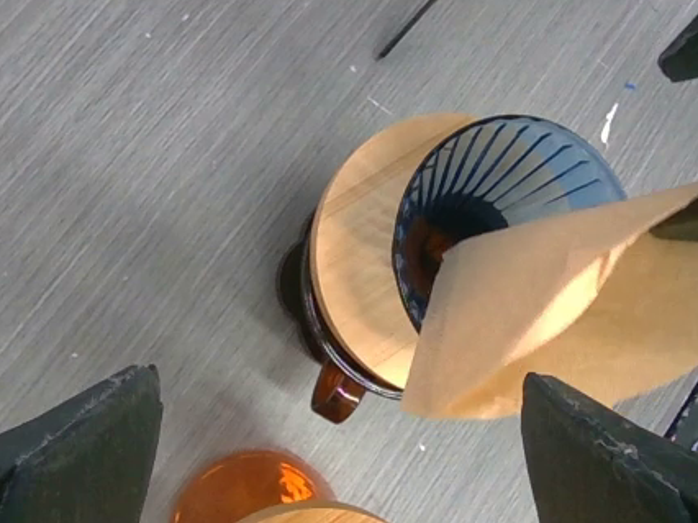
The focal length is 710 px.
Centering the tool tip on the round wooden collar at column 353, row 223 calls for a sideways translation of 4 millimeters to the right.
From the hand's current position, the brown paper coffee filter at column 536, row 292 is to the right.
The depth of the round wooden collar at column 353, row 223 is 287 millimeters.
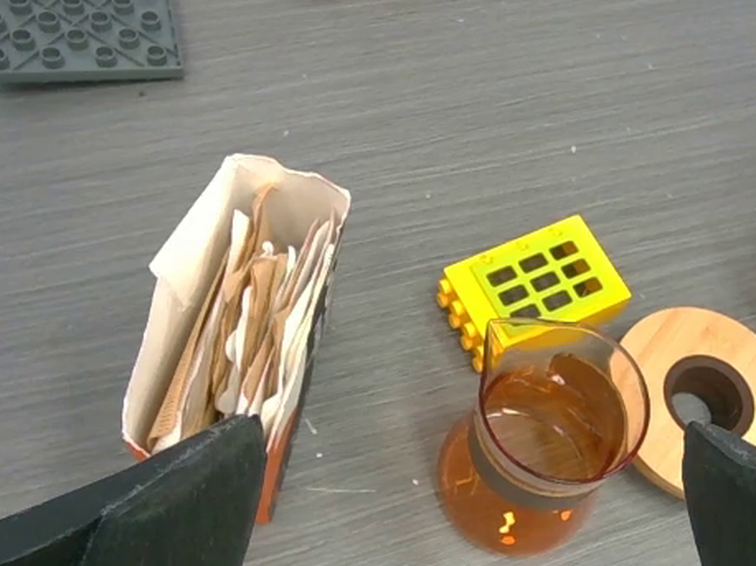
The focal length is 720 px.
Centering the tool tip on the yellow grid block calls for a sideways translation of 39 millimeters to the right.
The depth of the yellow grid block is 431 millimeters.
